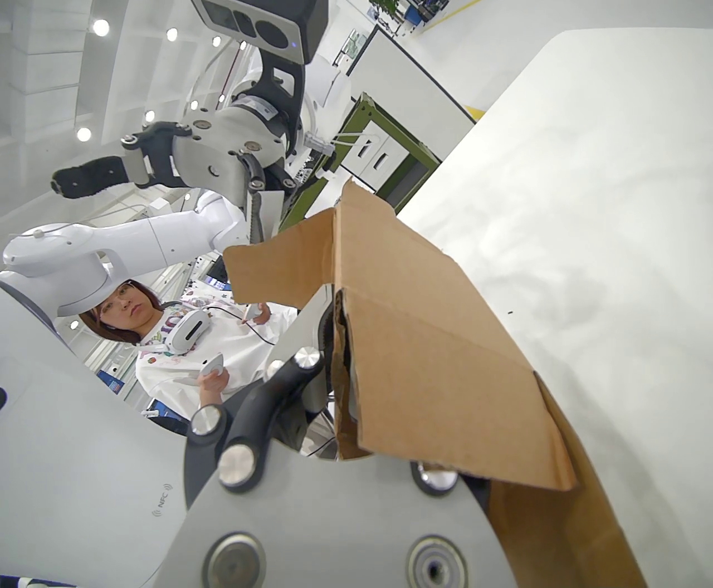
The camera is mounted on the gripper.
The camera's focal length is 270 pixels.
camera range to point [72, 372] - 30 centimetres
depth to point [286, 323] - 88 centimetres
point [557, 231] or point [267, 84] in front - Point [267, 84]
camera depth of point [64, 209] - 383 centimetres
